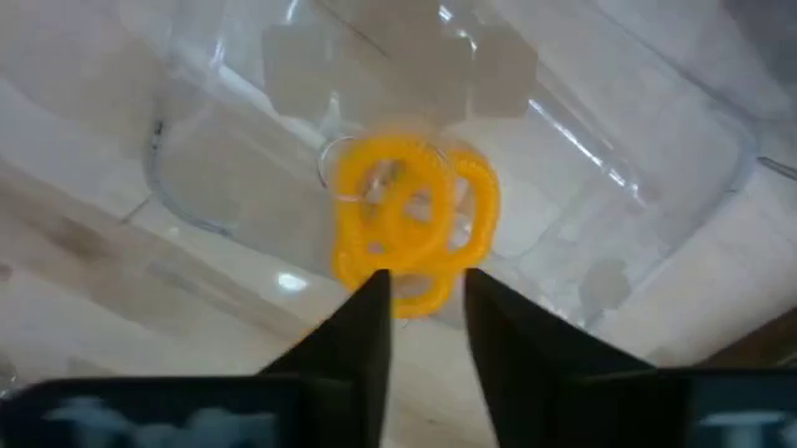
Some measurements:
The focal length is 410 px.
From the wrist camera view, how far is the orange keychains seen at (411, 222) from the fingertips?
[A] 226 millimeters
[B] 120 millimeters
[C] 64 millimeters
[C] 64 millimeters

